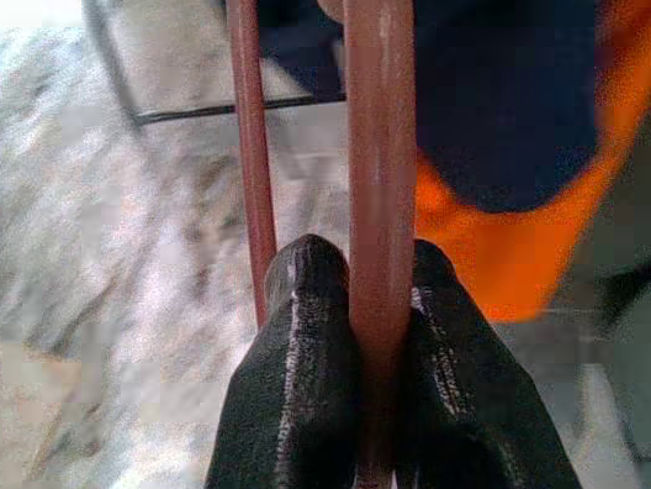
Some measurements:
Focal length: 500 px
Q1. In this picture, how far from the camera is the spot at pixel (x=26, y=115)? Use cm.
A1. about 101.3 centimeters

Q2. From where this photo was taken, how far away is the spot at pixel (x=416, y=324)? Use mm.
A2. about 68 millimeters

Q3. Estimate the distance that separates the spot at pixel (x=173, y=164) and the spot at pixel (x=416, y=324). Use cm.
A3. about 93.9 centimeters

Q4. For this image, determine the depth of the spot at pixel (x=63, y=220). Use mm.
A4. about 903 millimeters

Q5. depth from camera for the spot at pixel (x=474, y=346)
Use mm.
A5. about 65 millimeters

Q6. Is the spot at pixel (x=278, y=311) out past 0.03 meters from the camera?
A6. yes

